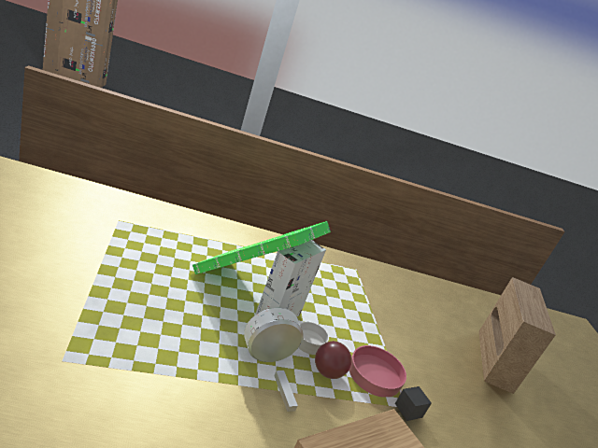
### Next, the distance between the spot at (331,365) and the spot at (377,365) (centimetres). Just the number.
12.5

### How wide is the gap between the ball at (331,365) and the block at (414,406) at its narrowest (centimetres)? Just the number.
8.4

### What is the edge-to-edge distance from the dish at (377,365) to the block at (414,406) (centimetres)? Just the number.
1.2

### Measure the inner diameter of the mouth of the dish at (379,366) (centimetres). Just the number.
8.8

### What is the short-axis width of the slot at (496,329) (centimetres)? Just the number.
2.6

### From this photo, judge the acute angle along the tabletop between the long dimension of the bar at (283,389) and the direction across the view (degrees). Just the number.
70

